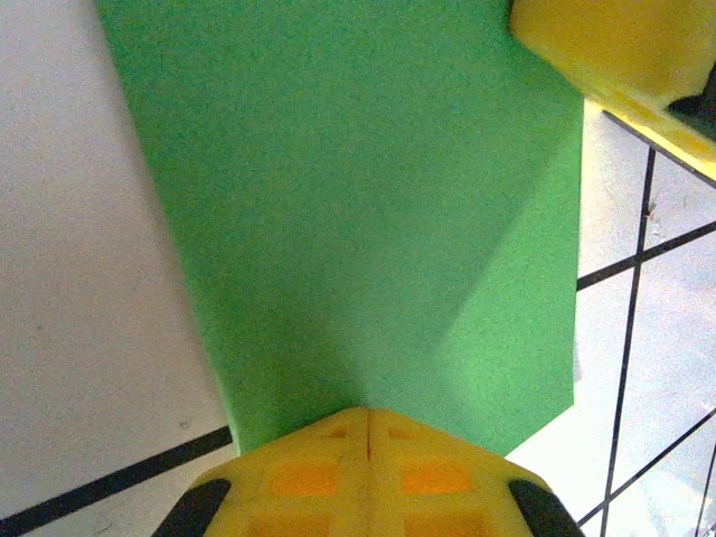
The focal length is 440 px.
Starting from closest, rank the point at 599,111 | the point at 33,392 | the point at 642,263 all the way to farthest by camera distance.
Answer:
the point at 33,392
the point at 599,111
the point at 642,263

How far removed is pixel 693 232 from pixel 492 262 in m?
0.099

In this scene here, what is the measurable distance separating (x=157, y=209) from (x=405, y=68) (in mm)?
48

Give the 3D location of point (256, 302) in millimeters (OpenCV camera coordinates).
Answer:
(-17, 5, 75)

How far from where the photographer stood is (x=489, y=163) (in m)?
0.094

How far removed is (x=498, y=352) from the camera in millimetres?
112

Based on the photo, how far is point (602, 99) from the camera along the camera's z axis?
9.3 cm

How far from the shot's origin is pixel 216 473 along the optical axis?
0.066 metres

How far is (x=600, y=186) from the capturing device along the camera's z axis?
0.117 m

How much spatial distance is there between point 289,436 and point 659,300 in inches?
5.52

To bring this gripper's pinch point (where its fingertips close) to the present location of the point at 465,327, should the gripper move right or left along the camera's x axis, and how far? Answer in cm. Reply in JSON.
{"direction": "right", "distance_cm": 2.4}

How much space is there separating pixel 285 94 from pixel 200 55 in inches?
0.52

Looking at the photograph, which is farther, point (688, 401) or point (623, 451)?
point (688, 401)

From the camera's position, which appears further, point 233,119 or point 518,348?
point 518,348

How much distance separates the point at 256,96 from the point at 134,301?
3.5cm

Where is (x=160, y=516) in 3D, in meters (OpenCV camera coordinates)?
(-0.033, 0.042, 0.075)

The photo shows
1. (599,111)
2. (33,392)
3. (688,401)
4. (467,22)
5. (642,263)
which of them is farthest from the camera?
(688,401)

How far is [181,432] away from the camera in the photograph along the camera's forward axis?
73mm

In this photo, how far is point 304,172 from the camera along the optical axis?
0.241ft

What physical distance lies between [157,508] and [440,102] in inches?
3.48

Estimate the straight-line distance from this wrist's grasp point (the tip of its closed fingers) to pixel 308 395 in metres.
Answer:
0.017

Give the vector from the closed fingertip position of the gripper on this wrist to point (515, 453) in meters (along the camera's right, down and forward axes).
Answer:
(0.045, 0.019, 0.035)

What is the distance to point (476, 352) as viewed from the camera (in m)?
0.108

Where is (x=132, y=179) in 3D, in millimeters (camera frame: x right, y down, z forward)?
(-31, -13, 60)

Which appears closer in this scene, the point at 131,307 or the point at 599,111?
the point at 131,307

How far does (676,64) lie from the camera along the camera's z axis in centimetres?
6.3

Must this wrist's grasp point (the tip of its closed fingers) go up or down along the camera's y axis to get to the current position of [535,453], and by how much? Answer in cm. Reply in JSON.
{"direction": "down", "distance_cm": 2.2}
